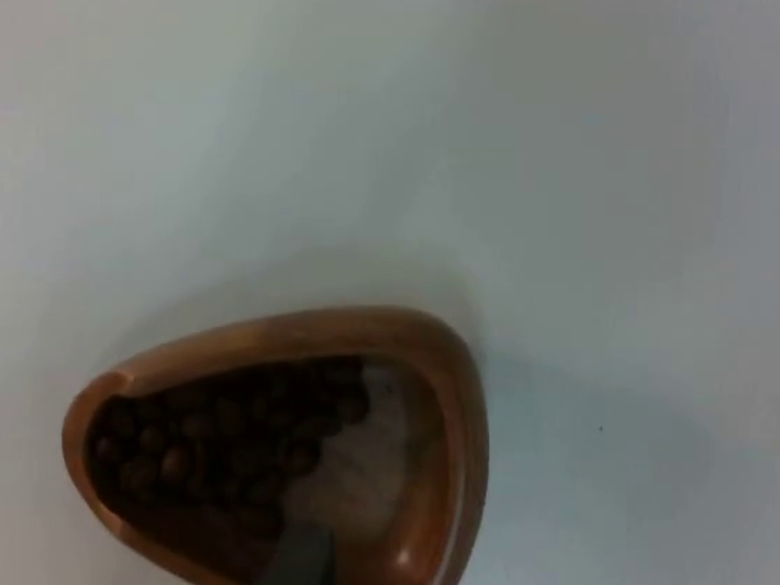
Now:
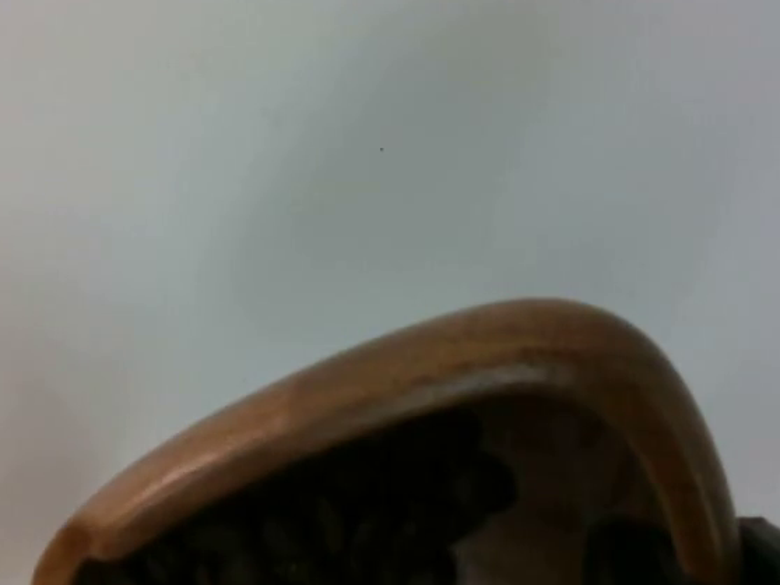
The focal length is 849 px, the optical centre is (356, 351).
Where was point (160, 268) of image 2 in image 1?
[412, 254]
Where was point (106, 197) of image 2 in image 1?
[295, 135]
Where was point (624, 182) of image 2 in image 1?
out of view
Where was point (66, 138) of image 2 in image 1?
[202, 33]
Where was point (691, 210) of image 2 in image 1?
out of view
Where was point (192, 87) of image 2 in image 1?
out of view
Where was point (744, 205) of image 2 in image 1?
out of view
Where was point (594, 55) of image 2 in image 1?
out of view
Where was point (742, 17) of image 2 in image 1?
out of view
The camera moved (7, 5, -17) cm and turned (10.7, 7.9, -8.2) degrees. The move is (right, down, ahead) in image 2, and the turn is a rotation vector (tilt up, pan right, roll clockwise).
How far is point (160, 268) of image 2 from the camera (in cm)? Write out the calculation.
Same point in image 1: (412, 254)
Lens distortion: small
Corrected for the turn = (412, 254) rotated by (-10.7, -7.9, 8.2) degrees = (297, 413)
Parallax in y = 413 - 268 = 145 px
Pixels from centre = 413 - 351 = 62 px
Depth = (focal length * move down - pixels from centre * move ahead) / parallax = (849 * 5 - 62 * (-17)) / 145 = (4245 - (-1054)) / 145 = 5299 / 145 = 36.5 cm
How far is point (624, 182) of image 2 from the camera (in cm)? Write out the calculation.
Same point in image 1: out of view, so can't triangulate
Depth ~ 37.6 cm
